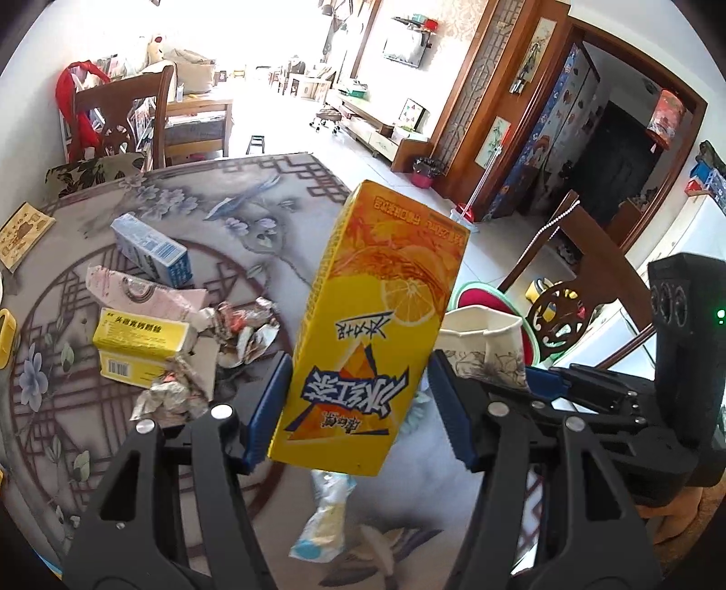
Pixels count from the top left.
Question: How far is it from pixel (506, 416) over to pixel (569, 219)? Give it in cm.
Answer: My estimate is 70.7 cm.

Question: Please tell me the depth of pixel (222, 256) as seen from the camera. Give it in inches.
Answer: Roughly 14.2 in.

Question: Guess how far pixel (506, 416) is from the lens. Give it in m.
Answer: About 0.070 m.

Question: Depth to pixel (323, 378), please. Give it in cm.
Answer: 10.6 cm, roughly.

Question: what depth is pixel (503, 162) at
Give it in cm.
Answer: Depth: 190.4 cm.

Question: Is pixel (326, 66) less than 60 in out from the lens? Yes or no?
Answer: no

